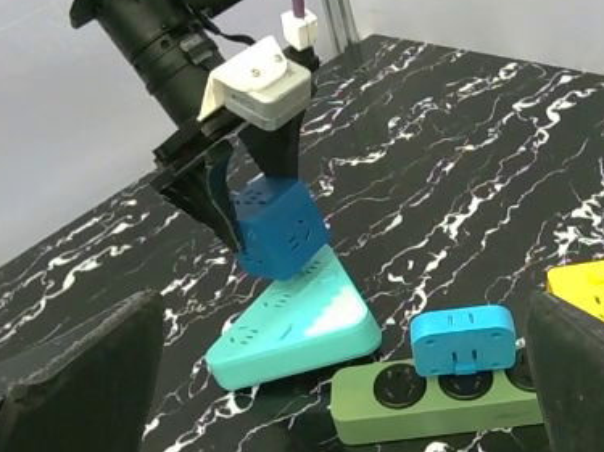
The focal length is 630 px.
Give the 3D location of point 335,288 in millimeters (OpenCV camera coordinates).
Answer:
(27, 49, 498)

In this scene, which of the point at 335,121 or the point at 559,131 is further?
the point at 335,121

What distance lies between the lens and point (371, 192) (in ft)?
2.163

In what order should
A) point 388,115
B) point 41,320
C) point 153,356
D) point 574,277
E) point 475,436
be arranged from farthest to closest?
point 388,115, point 41,320, point 475,436, point 574,277, point 153,356

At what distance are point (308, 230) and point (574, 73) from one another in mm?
448

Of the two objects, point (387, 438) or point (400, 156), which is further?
point (400, 156)

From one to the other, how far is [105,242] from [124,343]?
0.616m

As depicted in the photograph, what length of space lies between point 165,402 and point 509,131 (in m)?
0.452

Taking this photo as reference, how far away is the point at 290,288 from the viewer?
1.718ft

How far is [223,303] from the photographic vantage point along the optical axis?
585mm

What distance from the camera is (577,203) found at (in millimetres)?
562

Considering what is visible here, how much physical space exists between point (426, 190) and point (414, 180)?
22mm

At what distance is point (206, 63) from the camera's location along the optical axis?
437 millimetres

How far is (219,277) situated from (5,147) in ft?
1.100

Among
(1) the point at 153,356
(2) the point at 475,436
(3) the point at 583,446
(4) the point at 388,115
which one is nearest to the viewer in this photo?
(3) the point at 583,446

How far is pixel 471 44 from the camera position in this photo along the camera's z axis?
85.4 cm

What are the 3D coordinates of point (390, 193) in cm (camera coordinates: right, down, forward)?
(9.2, -3.3, 64.8)

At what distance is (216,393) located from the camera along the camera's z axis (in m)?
0.503

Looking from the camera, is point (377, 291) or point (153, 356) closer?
point (153, 356)

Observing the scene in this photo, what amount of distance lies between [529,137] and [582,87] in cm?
11.8

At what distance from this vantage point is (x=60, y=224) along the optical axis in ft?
2.716

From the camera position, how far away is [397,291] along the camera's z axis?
1.760 ft

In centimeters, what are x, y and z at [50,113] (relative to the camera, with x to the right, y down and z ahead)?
(-30.0, -13.5, 77.9)
